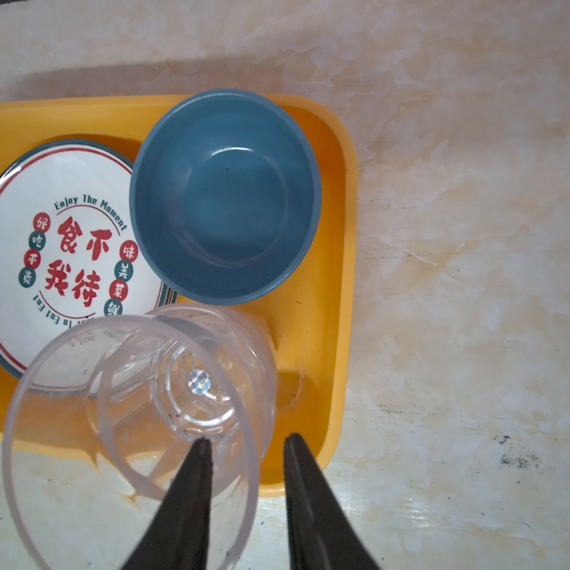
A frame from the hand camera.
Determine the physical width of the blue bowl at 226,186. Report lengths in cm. I'd say 11.6 cm.
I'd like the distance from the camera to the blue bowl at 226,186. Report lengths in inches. The blue bowl at 226,186 sits about 8.8 in away.
